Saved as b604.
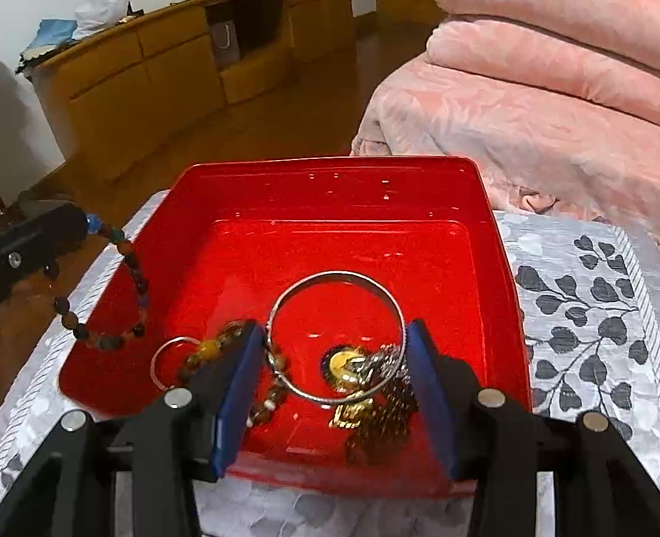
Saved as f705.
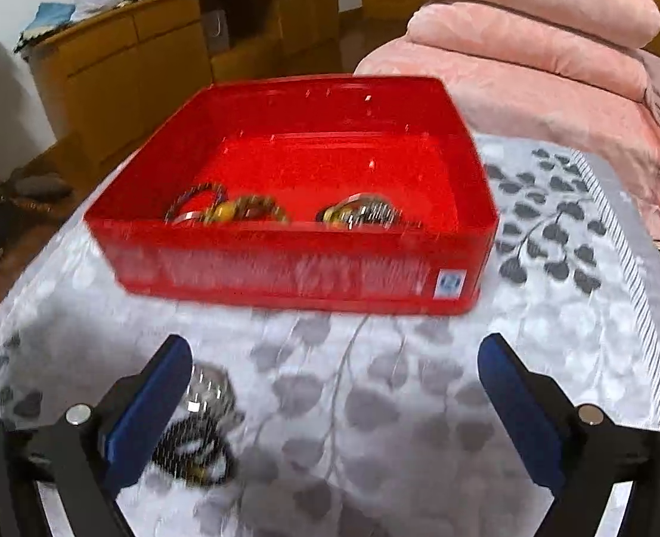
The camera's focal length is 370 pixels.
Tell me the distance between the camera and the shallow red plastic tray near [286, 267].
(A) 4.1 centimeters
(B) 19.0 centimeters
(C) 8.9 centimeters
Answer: (B)
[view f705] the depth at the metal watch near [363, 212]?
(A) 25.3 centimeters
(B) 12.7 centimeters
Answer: (A)
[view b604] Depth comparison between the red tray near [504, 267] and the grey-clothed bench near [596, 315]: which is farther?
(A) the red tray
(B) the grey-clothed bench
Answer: (B)
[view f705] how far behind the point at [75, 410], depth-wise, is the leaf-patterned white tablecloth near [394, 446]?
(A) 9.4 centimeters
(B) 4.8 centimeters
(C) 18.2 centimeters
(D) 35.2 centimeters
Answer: (A)
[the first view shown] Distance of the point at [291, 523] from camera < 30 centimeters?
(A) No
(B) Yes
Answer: (B)
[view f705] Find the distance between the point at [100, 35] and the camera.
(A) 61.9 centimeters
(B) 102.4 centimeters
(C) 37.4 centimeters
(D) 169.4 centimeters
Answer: (B)
